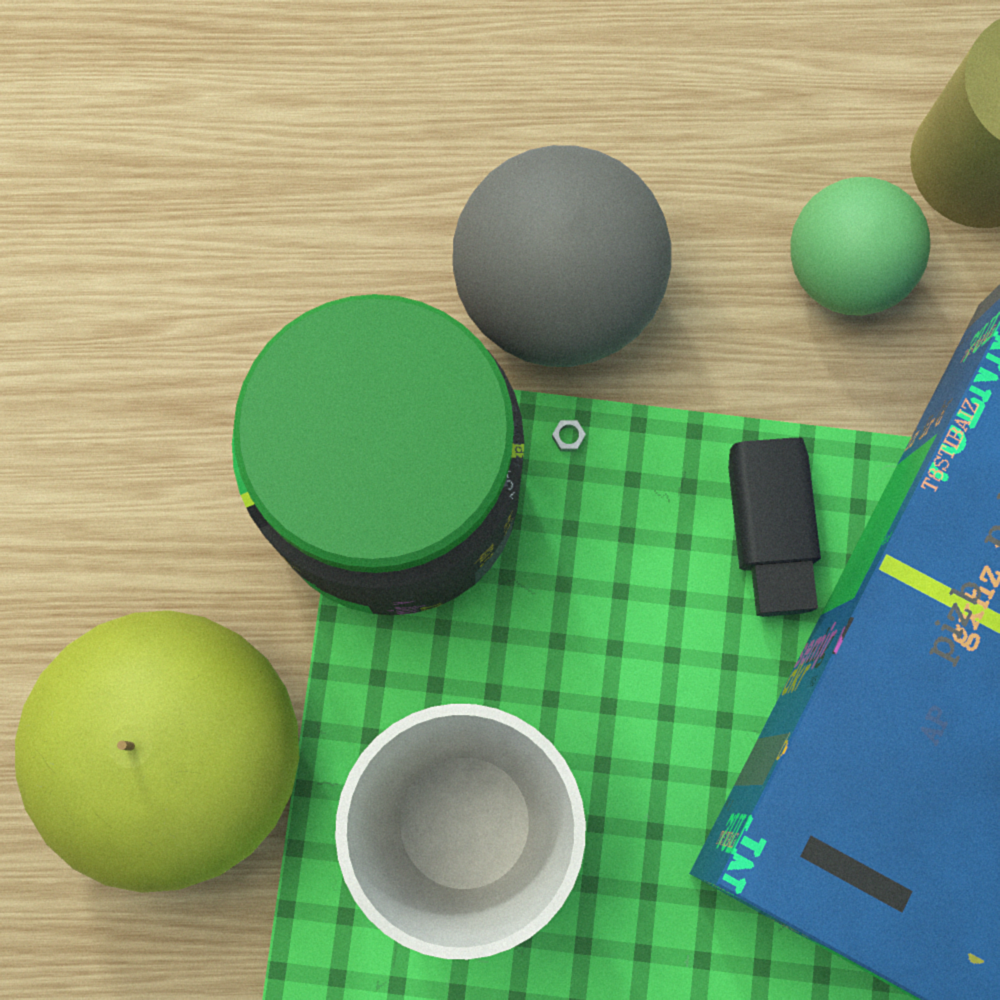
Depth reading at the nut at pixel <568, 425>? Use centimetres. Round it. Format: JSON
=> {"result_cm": 51}
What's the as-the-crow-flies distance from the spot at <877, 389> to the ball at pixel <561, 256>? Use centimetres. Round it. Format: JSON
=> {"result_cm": 13}
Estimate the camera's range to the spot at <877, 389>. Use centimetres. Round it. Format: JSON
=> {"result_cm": 52}
